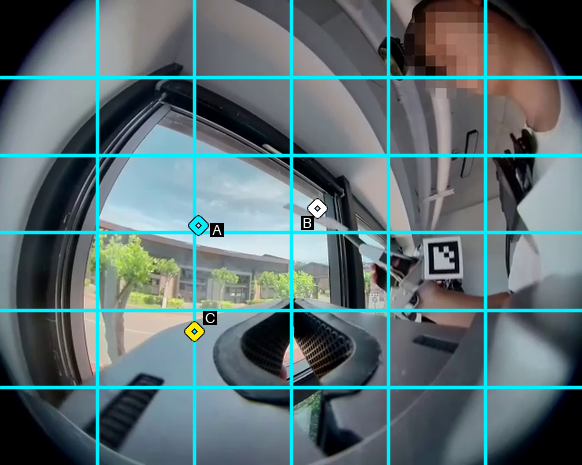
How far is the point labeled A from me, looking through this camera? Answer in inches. 12.3 inches.
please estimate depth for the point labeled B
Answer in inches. 26.3 inches.
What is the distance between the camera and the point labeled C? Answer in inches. 2.1 inches.
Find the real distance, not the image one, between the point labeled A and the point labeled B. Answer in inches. 20.5 inches.
